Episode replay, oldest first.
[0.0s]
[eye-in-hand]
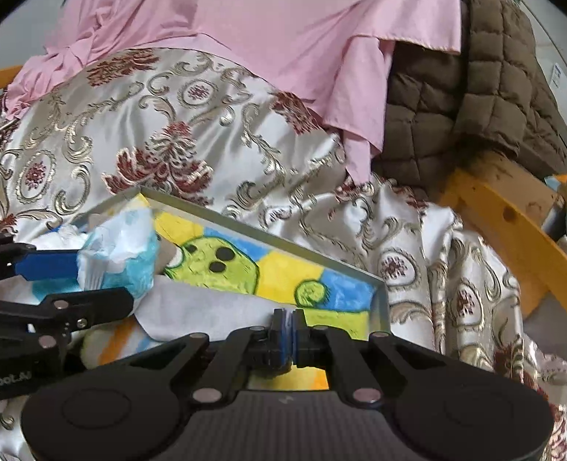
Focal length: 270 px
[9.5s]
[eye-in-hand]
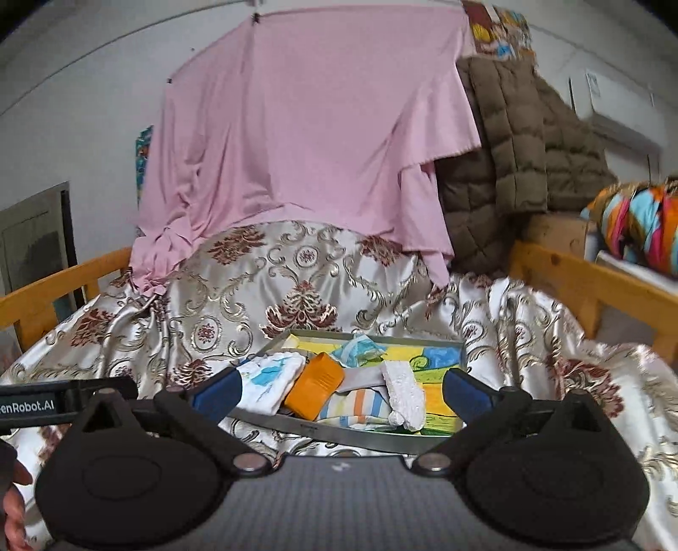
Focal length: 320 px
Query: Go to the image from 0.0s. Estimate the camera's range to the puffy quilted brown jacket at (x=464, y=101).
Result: 39.2 cm
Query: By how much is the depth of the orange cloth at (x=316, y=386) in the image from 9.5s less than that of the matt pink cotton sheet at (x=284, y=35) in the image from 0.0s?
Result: 25.6 cm
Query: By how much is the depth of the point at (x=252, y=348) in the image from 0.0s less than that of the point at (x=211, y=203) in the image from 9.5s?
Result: 94.0 cm
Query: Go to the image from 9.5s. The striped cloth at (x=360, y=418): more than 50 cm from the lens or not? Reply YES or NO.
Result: NO
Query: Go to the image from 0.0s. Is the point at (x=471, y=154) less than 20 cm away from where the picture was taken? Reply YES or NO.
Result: NO
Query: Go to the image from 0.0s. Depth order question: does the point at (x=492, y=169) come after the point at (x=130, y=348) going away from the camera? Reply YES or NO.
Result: YES
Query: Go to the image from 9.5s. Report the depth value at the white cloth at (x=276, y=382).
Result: 40.1 cm
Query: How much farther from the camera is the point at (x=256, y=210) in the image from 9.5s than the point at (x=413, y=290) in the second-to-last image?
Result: 74.4 cm
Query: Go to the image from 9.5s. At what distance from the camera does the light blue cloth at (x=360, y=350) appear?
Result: 51.9 cm
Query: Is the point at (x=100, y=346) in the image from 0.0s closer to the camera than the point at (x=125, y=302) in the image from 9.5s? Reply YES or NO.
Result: YES
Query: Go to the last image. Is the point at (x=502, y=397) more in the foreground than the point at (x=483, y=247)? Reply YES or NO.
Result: YES
